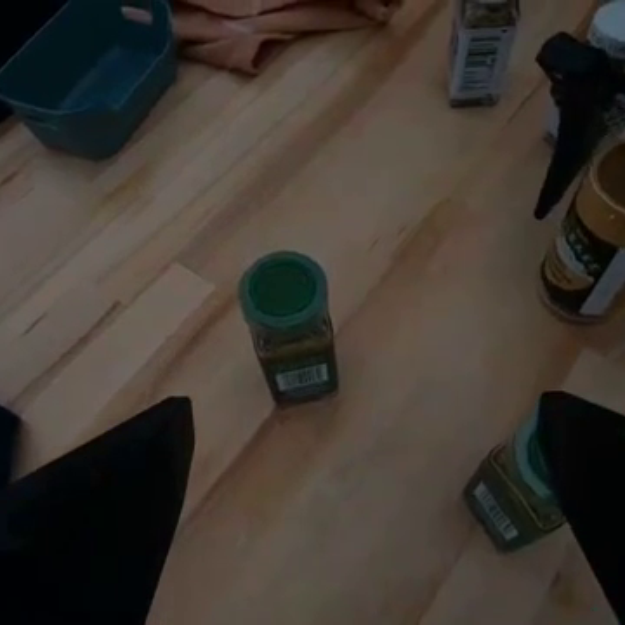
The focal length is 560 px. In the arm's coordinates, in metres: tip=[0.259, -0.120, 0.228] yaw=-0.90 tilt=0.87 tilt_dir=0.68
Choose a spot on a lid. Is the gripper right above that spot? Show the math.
Lid: pixel (283, 285)
Spot straight below the gripper: (338, 563)
Error right in the picture: about -0.028 m
Error up in the picture: about 0.118 m
Picture right, in the arm's axes = (cos(yaw), sin(yaw)) = (cos(-0.90), sin(-0.90)) = (0.622, -0.783)
Picture up, in the arm's axes = (-sin(yaw), cos(yaw)) = (0.783, 0.622)
Move = error right * picture right + error up * picture up = -0.028 * (0.622, -0.783) + 0.118 * (0.783, 0.622) = (0.075, 0.095) m
Target = tip + move = (0.259, -0.120) + (0.075, 0.095) = (0.334, -0.025) m
Distance to move = sqrt(0.075^2 + 0.095^2) = 0.121 m
Lined up (within 0.02 m)? 0.121 >= 0.02, so no
